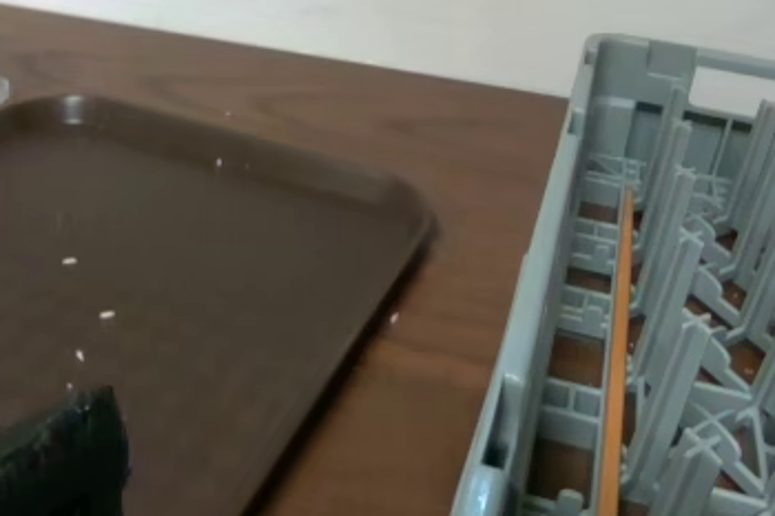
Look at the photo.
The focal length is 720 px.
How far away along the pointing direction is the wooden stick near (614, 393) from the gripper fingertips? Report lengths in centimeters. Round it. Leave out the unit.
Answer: 16
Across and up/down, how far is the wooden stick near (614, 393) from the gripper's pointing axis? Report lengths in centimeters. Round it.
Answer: 6 to the right; 13 down
